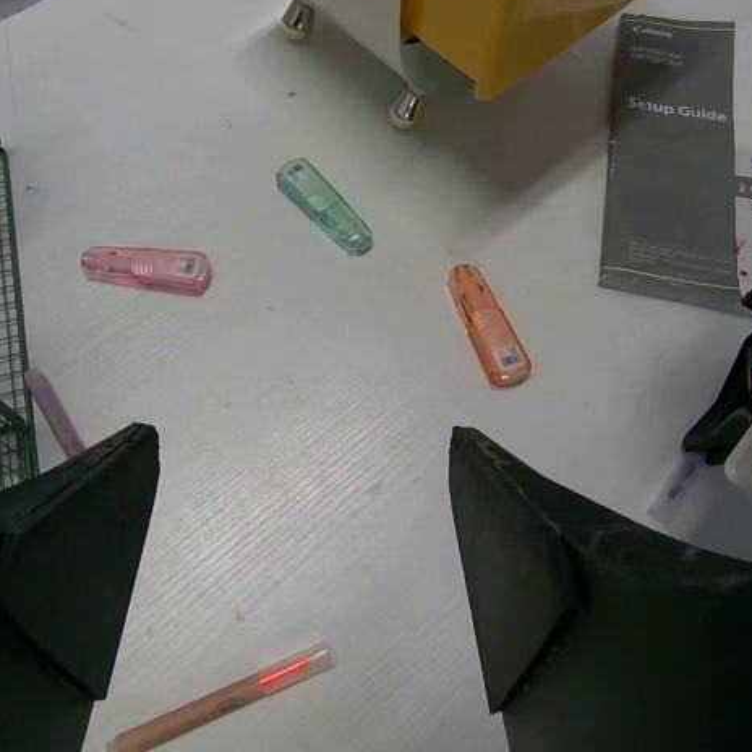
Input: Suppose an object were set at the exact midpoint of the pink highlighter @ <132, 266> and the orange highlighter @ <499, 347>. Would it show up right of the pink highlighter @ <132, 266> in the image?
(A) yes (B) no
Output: (A) yes
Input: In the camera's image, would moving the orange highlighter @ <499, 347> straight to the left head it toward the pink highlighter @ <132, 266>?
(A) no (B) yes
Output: (B) yes
